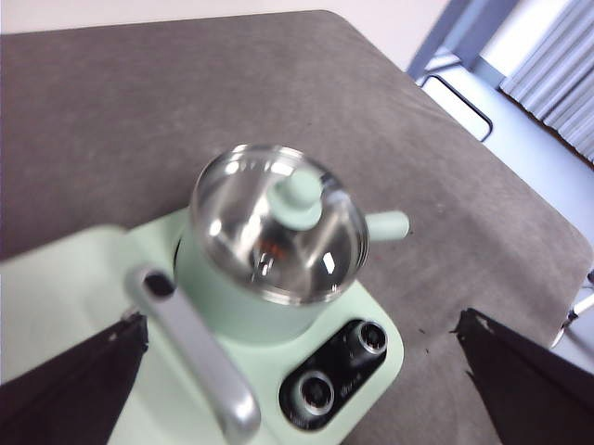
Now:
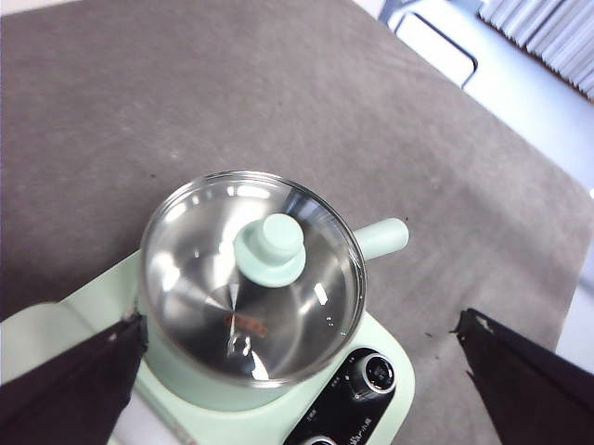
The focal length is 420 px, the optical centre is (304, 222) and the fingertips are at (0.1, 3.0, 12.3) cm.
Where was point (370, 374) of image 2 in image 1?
[365, 335]
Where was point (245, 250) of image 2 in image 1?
[274, 198]
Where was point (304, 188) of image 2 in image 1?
[326, 168]
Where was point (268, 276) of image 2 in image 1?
[290, 219]
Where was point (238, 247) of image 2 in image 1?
[268, 197]
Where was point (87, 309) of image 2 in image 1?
[142, 241]
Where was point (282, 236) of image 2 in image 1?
[306, 187]
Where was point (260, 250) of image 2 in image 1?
[287, 196]
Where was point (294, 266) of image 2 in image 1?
[312, 215]
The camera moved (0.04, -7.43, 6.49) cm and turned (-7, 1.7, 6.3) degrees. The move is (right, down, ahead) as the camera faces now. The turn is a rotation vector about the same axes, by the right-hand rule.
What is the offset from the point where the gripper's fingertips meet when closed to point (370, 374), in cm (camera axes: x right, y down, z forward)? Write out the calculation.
Match in image 1: (365, 335)
Lens distortion: small
Without the rotation = (365, 335) rotated by (7, -1.7, -6.3) degrees = (360, 275)
Parallax in y = 275 - 374 = -99 px
Pixels from centre = 275 - 222 = 53 px
Depth = (focal length * move down - pixels from centre * move ahead) / parallax = (420 * (-7.43) - 53 * 6.49) / (-99) = (-3120.6 - 343.97) / (-99) = -3464.57 / (-99) = 35.0 cm
Right of the camera = (x - centre x) * depth / focal length = (370 - 304) * 35.0 / 420 = 5.5 cm
Down from the camera = (y - centre y) * depth / focal length = (374 - 222) * 35.0 / 420 = 12.7 cm
Offset = (right, down, depth) - fingertips = (5.5, 12.7, 35.0) - (0.1, 3.0, 12.3) = (5.4, 9.7, 22.7) cm
Between the fingers? no
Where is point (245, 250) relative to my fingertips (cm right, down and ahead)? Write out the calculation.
Match in image 1: (274, 198)
Lens distortion: small
Without the rotation = (274, 198) rotated by (7, -1.7, -6.3) degrees = (256, 150)
Parallax in y = 150 - 250 = -100 px
Pixels from centre = 150 - 222 = -72 px
Depth = (focal length * move down - pixels from centre * move ahead) / parallax = (420 * (-7.43) - (-72) * 6.49) / (-100) = (-3120.6 - (-467.28)) / (-100) = -2653.32 / (-100) = 26.5 cm
Right of the camera = (x - centre x) * depth / focal length = (245 - 304) * 26.5 / 420 = -3.7 cm
Down from the camera = (y - centre y) * depth / focal length = (250 - 222) * 26.5 / 420 = 1.8 cm
Offset = (right, down, depth) - fingertips = (-3.7, 1.8, 26.5) - (0.1, 3.0, 12.3) = (-3.8, -1.2, 14.2) cm
Between the fingers? no
